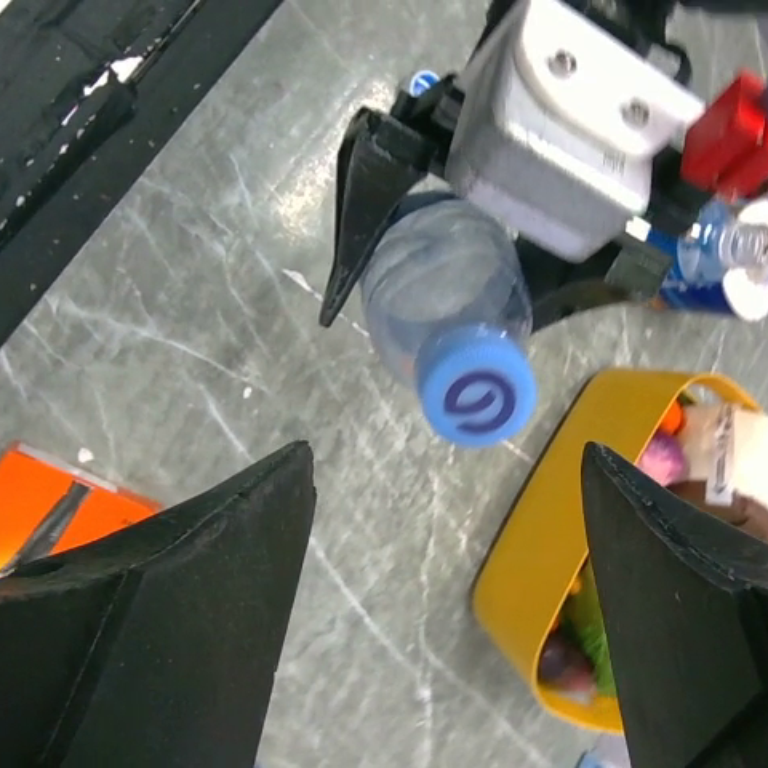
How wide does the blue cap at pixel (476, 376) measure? I'd say 0.030 meters.
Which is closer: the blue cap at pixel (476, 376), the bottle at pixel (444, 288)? Going with the blue cap.
